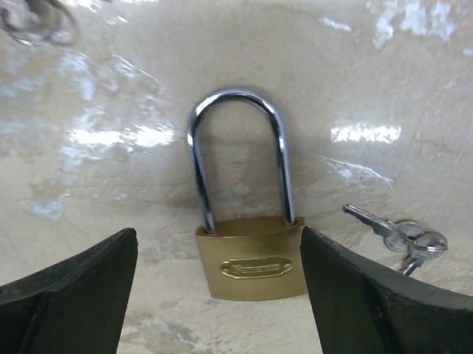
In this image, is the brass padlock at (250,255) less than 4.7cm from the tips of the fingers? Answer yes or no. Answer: Yes
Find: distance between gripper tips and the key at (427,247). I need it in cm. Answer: 11.1cm
